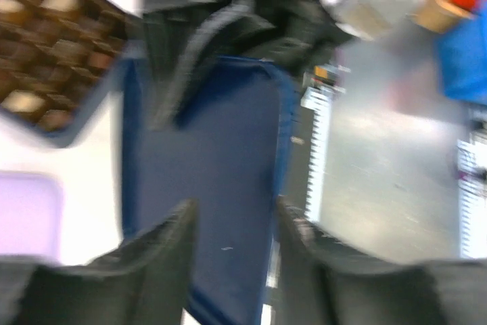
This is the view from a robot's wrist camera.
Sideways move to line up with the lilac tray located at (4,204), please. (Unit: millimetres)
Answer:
267 millimetres to the left
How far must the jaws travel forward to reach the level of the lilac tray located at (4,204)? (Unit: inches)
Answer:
3.8 inches
